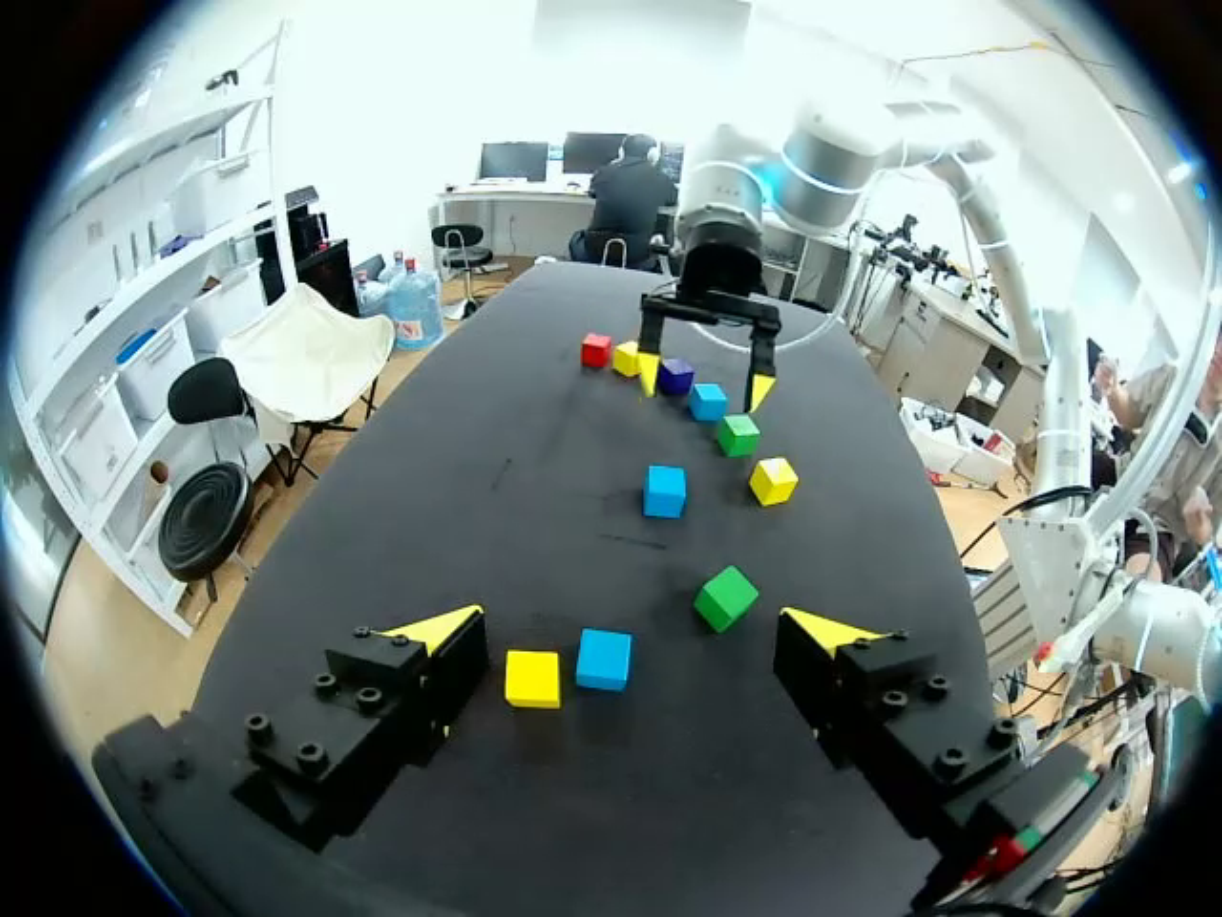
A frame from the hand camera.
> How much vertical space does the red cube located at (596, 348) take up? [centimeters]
3.1 cm
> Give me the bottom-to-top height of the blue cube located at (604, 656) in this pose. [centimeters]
2.9 cm
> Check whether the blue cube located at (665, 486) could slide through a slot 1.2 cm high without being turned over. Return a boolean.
False
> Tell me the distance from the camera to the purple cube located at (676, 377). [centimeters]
45.2 cm
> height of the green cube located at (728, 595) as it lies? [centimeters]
2.9 cm
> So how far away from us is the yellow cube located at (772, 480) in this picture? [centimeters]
34.2 cm
